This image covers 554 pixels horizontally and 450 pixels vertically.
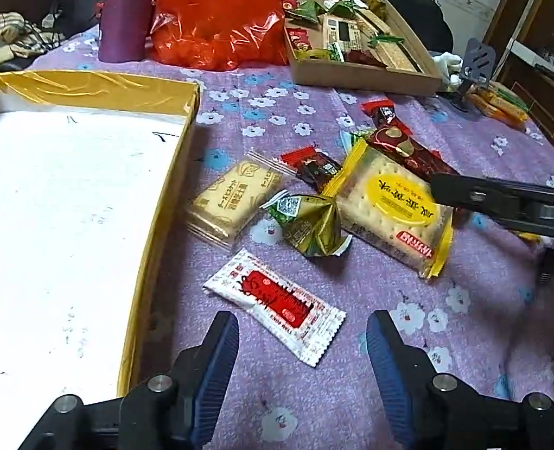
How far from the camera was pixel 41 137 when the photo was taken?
0.232m

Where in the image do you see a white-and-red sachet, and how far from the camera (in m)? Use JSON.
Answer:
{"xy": [276, 303], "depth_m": 0.173}

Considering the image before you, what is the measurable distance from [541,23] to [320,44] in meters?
1.406

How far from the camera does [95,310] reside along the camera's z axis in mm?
157

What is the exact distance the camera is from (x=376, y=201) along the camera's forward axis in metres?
0.229

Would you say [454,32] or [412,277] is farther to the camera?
[454,32]

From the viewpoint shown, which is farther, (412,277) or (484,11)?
(484,11)

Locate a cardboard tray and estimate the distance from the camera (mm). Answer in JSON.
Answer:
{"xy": [362, 77], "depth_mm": 372}

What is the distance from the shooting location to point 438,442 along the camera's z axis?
5.5 cm

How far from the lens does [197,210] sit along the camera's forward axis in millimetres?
208

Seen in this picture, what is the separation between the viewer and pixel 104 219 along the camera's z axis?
0.197m

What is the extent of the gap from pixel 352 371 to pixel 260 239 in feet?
0.332

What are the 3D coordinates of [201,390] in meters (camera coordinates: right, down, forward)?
(-0.020, 0.042, 0.077)

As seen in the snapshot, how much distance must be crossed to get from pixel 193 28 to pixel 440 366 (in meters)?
0.430

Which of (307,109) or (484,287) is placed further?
(307,109)

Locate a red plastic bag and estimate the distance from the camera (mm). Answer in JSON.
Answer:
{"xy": [215, 1], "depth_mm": 336}

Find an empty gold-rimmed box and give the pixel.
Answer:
[145, 223]

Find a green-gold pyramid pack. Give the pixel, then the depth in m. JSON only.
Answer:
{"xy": [313, 223], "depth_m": 0.193}

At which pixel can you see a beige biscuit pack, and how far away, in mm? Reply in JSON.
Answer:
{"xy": [231, 200], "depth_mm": 220}

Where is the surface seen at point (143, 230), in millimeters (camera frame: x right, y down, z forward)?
(-84, 3, 199)

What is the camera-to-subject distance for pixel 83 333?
146 millimetres

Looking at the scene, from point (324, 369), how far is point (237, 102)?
0.271m

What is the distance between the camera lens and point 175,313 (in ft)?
0.559
